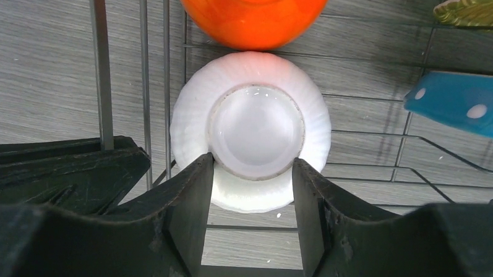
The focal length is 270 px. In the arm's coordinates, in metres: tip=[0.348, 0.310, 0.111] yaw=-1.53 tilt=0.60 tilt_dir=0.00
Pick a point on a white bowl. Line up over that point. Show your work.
White bowl: at (250, 111)
Where the gripper would land: (251, 162)
Offset right in the picture ≈ 0.000 m
Offset up in the picture ≈ 0.029 m
Picture right, in the arm's axes = (cos(yaw), sin(yaw)) = (cos(-1.53), sin(-1.53)) = (0.041, -0.999)
Picture up, in the arm's axes = (-sin(yaw), cos(yaw)) = (0.999, 0.041)
Move = offset right × picture right + offset up × picture up = 0.000 × (0.041, -0.999) + 0.029 × (0.999, 0.041) = (0.029, 0.001) m
New position = tip + move = (0.348, 0.310) + (0.029, 0.001) = (0.377, 0.311) m
Distance to move = √(0.029² + 0.001²) = 0.029 m
Lined up to begin with (within 0.02 m)? 0.029 ≥ 0.02, so no
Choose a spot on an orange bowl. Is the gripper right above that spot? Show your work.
Orange bowl: at (254, 15)
Where the gripper would land: (251, 162)
Offset right in the picture ≈ 0.002 m
Offset up in the picture ≈ 0.079 m
Picture right, in the arm's axes = (cos(yaw), sin(yaw)) = (cos(-1.53), sin(-1.53)) = (0.041, -0.999)
Picture up, in the arm's axes = (-sin(yaw), cos(yaw)) = (0.999, 0.041)
Move = offset right × picture right + offset up × picture up = 0.002 × (0.041, -0.999) + 0.079 × (0.999, 0.041) = (0.079, 0.001) m
New position = tip + move = (0.348, 0.310) + (0.079, 0.001) = (0.427, 0.311) m
Distance to move = √(0.079² + 0.001²) = 0.079 m
Lined up (within 0.02 m)? 0.079 ≥ 0.02, so no
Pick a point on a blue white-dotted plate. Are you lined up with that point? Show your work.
Blue white-dotted plate: at (458, 106)
Where the gripper would land: (251, 162)
Offset right in the picture ≈ 0.107 m
Offset up in the picture ≈ 0.034 m
Picture right, in the arm's axes = (cos(yaw), sin(yaw)) = (cos(-1.53), sin(-1.53)) = (0.041, -0.999)
Picture up, in the arm's axes = (-sin(yaw), cos(yaw)) = (0.999, 0.041)
Move = offset right × picture right + offset up × picture up = 0.107 × (0.041, -0.999) + 0.034 × (0.999, 0.041) = (0.038, -0.105) m
New position = tip + move = (0.348, 0.310) + (0.038, -0.105) = (0.386, 0.205) m
Distance to move = √(0.038² + (-0.105)²) = 0.112 m
Lined up (within 0.02 m)? 0.112 ≥ 0.02, so no
